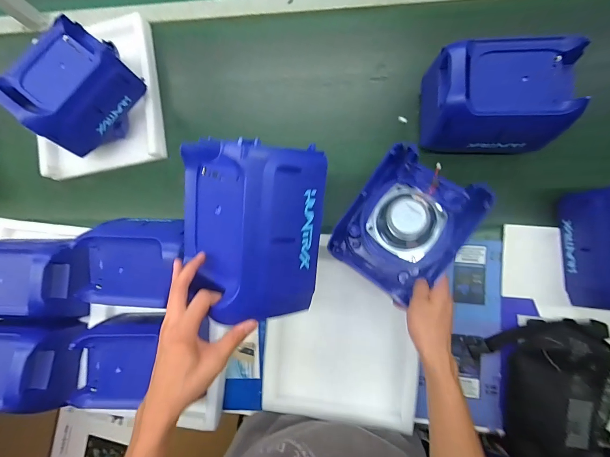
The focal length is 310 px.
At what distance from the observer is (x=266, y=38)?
718 mm

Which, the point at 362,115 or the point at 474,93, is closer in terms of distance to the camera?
the point at 474,93

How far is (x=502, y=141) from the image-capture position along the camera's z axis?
0.559 meters

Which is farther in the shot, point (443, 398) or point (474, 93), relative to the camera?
point (474, 93)

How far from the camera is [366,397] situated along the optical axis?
1.990 feet

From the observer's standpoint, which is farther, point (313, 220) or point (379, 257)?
point (379, 257)

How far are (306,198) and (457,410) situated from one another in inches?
12.80

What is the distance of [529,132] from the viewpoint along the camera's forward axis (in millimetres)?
538

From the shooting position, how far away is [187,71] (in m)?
0.754

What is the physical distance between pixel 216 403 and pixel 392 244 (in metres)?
0.472

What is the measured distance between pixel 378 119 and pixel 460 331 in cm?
47.9

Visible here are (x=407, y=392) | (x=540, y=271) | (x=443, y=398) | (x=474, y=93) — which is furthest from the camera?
(x=540, y=271)

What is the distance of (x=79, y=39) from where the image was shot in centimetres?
60.4

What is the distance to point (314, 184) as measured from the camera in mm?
370

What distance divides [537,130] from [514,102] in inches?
2.83

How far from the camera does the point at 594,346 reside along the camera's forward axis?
0.510 meters

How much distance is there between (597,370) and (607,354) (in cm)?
4.2

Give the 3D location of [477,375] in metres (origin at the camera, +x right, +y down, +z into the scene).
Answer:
(0.340, 0.291, 0.605)

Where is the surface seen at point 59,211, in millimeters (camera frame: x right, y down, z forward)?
(-609, -43, 761)

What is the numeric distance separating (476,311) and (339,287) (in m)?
0.281

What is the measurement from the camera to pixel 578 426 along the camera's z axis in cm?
54.8

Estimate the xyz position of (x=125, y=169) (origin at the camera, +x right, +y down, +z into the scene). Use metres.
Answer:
(-0.436, -0.144, 0.744)

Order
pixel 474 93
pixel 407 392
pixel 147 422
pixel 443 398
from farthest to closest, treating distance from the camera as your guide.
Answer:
pixel 407 392 → pixel 474 93 → pixel 443 398 → pixel 147 422
